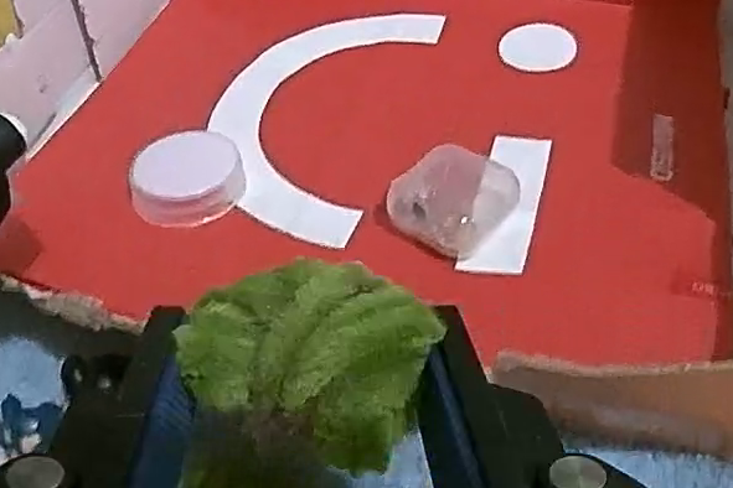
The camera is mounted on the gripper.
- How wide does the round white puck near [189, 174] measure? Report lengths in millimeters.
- 39 mm.
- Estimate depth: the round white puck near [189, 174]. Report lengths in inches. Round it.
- 10 in.
